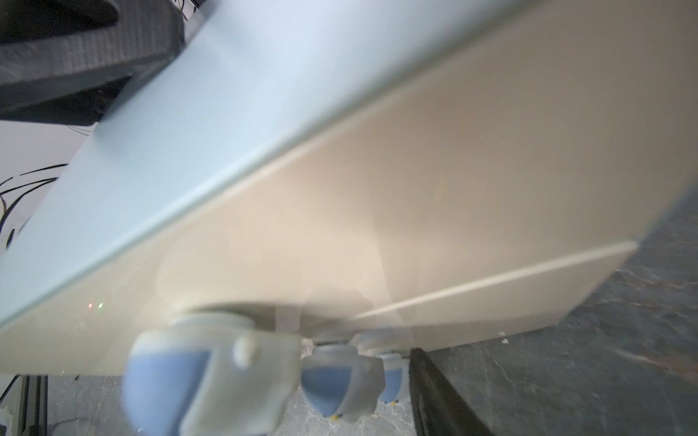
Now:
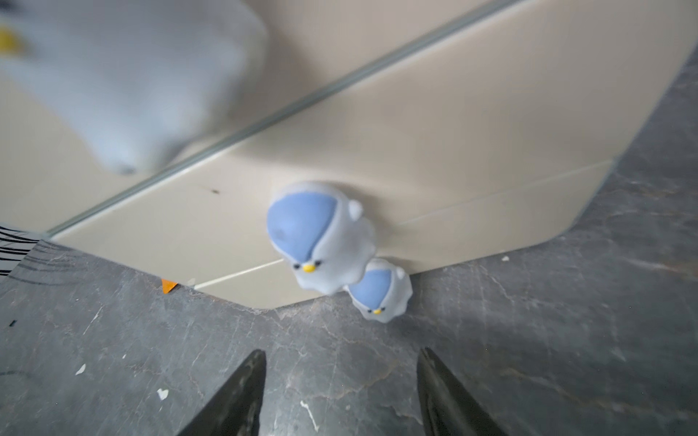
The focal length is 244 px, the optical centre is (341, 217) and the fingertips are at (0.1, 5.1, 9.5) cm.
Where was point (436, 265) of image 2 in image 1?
[443, 349]
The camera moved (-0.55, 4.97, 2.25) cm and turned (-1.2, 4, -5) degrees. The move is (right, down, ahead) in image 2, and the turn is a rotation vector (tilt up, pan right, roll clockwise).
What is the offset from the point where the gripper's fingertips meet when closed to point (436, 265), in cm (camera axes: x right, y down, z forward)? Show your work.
Match in image 1: (443, 349)
Lens distortion: small, but non-square pixels can throw off triangulation
Depth ≈ 12.2 cm
Right of the camera ≈ 4.7 cm
Down from the camera ≈ 2.2 cm
Offset = (right, down, depth) − fingertips = (4.7, 2.2, 12.2) − (0.1, 5.1, 9.5) = (4.6, -2.9, 2.7) cm
Between the fingers? no
